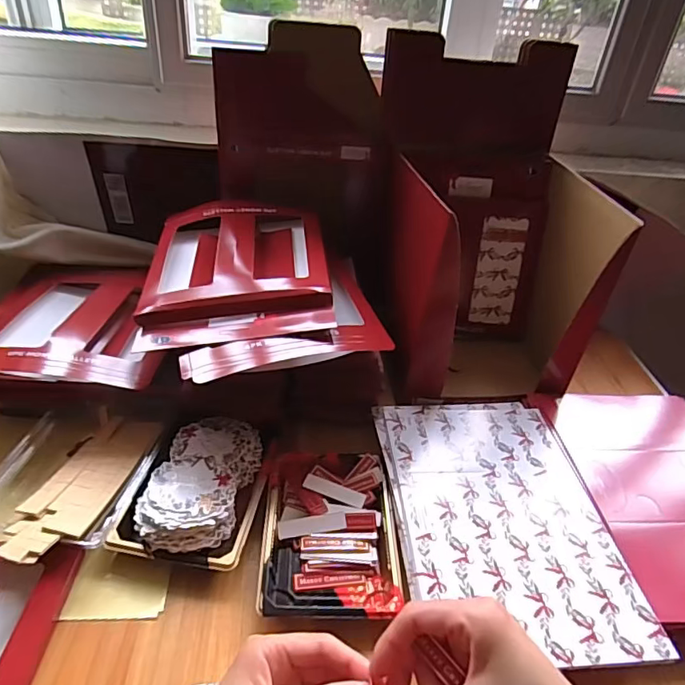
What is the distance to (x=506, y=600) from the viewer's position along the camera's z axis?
1.303 ft

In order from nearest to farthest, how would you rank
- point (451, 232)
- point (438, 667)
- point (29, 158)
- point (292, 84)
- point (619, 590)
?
point (438, 667) < point (619, 590) < point (451, 232) < point (292, 84) < point (29, 158)

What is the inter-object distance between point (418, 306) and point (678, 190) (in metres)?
0.500

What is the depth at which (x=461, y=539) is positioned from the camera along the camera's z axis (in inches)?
17.17

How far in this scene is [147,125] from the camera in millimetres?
717

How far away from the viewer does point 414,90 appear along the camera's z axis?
632 mm

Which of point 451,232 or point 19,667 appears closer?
point 19,667

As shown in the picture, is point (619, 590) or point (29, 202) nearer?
point (619, 590)

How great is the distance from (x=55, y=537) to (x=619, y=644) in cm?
43.0

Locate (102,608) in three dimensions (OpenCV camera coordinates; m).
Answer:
(-0.186, 0.206, 0.401)

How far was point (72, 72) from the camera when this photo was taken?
0.697m

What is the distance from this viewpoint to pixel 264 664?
31.4 centimetres

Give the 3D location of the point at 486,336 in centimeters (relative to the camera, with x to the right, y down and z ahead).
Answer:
(20.8, -0.9, 74.9)

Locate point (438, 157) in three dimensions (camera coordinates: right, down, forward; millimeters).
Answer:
(125, -241, 672)

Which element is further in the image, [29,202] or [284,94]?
[29,202]

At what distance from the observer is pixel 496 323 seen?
729mm

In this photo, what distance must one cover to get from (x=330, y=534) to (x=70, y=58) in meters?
0.690

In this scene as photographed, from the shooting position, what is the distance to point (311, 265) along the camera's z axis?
0.552 metres

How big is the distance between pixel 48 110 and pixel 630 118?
829 millimetres

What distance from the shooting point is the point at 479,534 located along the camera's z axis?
0.442 m

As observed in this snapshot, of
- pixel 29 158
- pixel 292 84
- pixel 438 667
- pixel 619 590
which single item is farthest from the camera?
pixel 29 158

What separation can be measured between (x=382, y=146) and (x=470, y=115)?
116 mm

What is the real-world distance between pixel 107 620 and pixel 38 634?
46 mm
